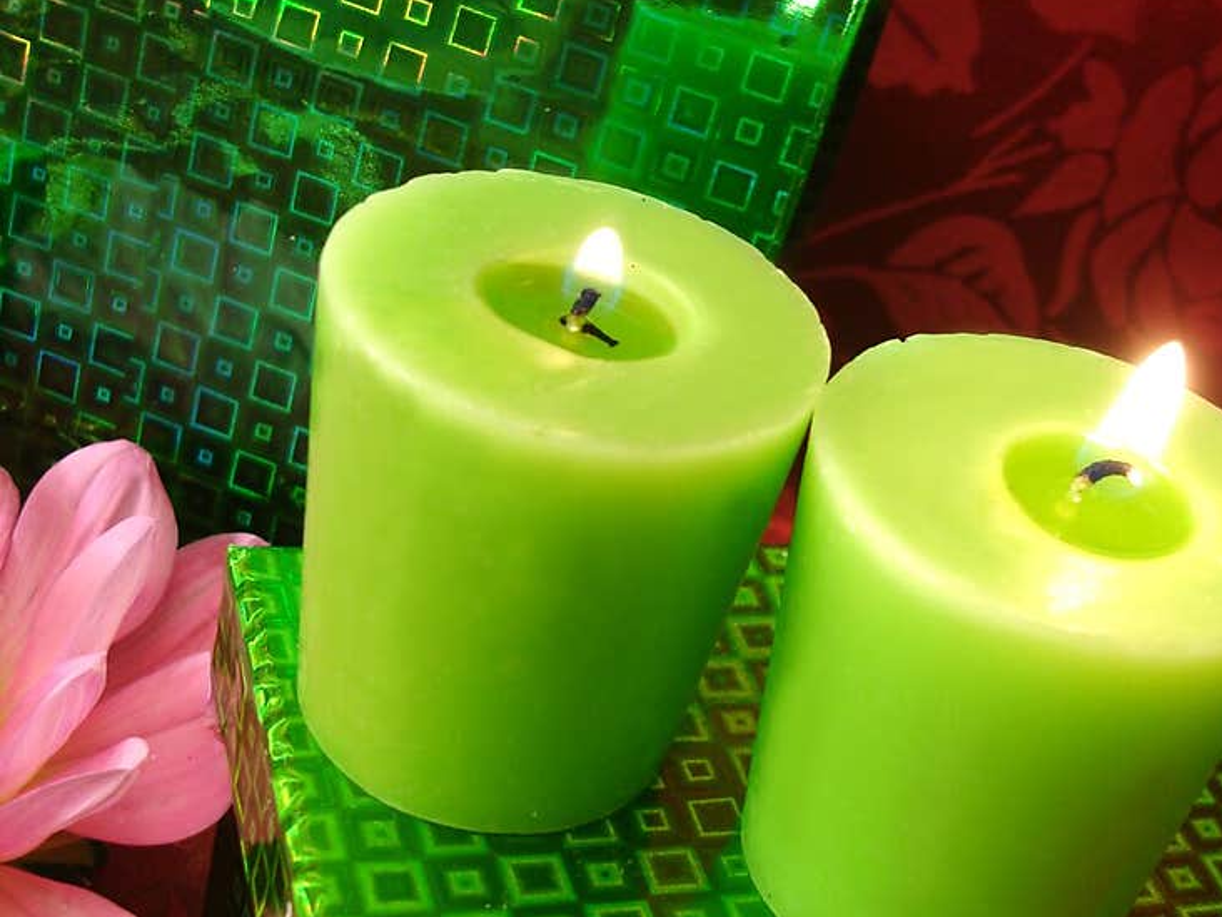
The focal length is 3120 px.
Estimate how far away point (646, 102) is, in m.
0.357
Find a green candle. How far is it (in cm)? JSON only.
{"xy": [1007, 658], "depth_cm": 28.0}
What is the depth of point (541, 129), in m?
0.360
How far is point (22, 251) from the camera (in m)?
0.378
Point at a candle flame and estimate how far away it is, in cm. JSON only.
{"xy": [1146, 406], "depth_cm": 30.0}
